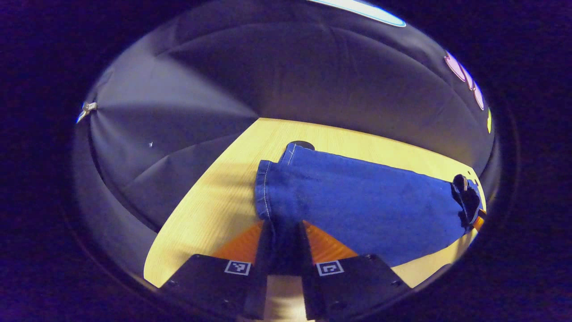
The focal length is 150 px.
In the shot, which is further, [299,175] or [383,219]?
[299,175]

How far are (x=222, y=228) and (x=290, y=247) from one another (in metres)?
0.08

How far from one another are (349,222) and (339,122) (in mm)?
285

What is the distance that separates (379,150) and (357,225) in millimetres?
220

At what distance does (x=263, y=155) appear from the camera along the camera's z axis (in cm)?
24.3

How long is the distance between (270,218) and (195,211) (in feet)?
0.32

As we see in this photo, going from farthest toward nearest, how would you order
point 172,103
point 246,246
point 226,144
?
point 226,144, point 172,103, point 246,246

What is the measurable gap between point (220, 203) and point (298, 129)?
25.0cm

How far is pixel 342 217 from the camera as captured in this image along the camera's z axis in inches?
5.64

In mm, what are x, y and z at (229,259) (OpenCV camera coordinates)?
(-34, 66, 63)

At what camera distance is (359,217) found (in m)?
0.14

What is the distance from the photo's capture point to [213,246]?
111 mm

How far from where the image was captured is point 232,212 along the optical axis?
15.1 cm

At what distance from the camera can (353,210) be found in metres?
0.15

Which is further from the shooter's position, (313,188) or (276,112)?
(276,112)

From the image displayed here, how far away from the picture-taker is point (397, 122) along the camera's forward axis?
0.27 m

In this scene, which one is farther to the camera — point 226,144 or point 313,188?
point 226,144

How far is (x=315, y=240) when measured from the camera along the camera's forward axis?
0.307 feet

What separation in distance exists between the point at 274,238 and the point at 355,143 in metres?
0.27

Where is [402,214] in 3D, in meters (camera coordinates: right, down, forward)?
(0.159, 0.078, 0.134)

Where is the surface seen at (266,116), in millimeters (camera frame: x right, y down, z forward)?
(-52, -145, 369)

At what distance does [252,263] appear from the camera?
62mm

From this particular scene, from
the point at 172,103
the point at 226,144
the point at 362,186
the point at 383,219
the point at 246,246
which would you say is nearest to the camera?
the point at 246,246
